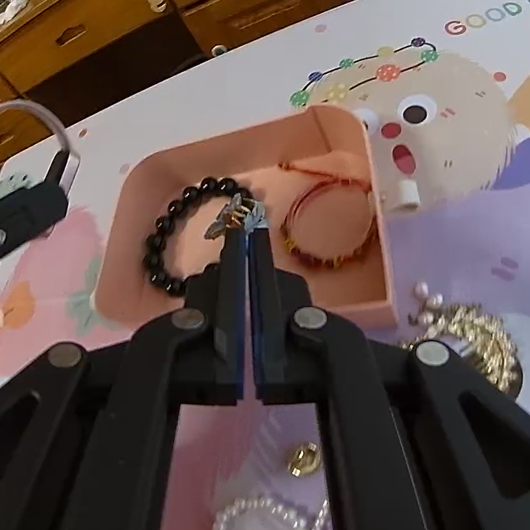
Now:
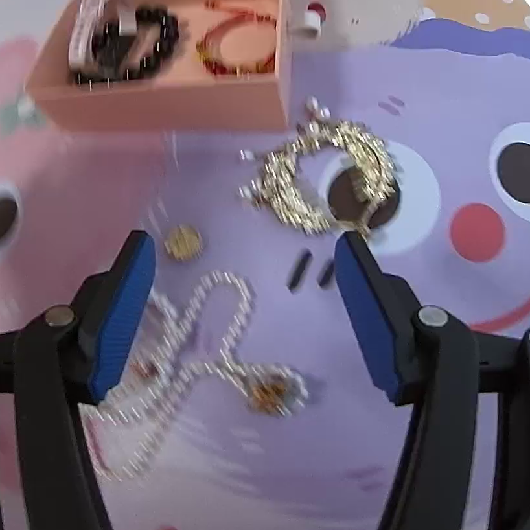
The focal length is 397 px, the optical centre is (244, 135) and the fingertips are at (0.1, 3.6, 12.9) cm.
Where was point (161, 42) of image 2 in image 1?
[239, 227]
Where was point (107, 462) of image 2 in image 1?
out of view
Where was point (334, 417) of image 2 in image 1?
out of view
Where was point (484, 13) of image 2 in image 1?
out of view
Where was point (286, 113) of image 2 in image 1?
[396, 309]
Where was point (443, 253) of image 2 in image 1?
out of view
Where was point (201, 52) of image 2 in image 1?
[287, 238]
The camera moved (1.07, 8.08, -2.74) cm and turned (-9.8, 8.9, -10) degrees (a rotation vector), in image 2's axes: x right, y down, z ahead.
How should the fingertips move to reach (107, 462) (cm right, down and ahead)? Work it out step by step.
Same point in image 1: out of view, so can't triangulate
Depth by eye ≈ 14.5 cm
Right of the camera ≈ -7.2 cm
Down from the camera ≈ 17.1 cm
Offset = (right, down, depth) - fingertips = (-7.2, 17.1, 14.5) - (0.1, 3.6, 12.9) = (-7.3, 13.5, 1.6) cm
Between the fingers? no
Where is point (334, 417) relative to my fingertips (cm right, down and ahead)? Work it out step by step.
Same point in image 1: out of view, so can't triangulate
Depth by eye ≈ 14.6 cm
Right of the camera ≈ 4.1 cm
Down from the camera ≈ 13.0 cm
Offset = (right, down, depth) - fingertips = (4.1, 13.0, 14.6) - (0.1, 3.6, 12.9) = (4.0, 9.4, 1.7) cm
Between the fingers? no
